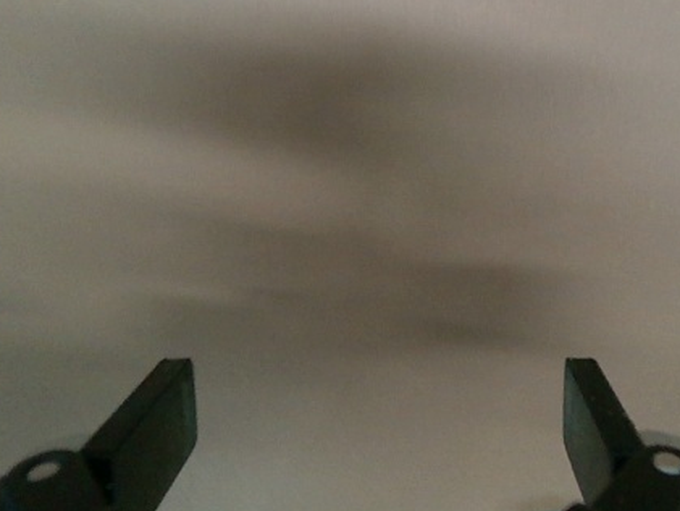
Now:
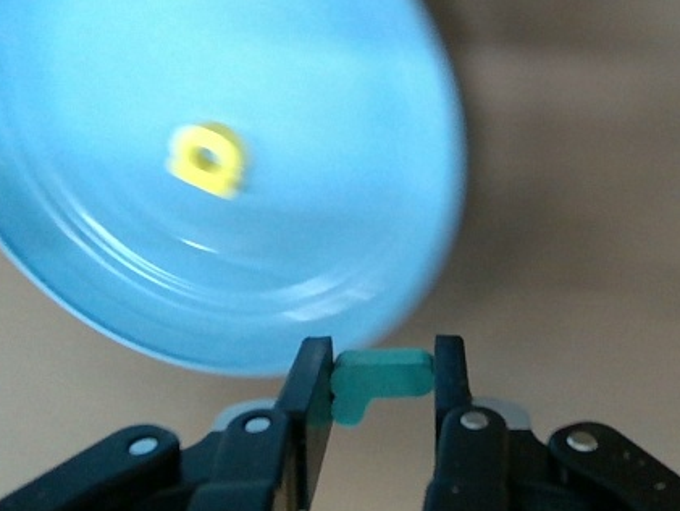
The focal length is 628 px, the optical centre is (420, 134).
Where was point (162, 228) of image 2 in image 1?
out of view
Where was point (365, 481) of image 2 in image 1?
out of view
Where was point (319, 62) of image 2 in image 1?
out of view
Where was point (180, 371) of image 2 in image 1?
out of view
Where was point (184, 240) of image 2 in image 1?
out of view
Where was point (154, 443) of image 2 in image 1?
on the gripper
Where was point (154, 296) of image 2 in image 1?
out of view
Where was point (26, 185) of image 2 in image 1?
out of view
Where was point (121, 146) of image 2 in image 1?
out of view
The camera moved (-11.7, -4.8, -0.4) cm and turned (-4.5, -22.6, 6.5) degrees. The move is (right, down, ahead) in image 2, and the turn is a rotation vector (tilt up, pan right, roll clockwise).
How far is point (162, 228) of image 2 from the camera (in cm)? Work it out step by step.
Same point in image 1: out of view, so can't triangulate
Depth by eye ≈ 25.1 cm
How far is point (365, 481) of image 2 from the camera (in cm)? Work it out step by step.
Same point in image 1: out of view, so can't triangulate
Depth by eye ≈ 28.7 cm
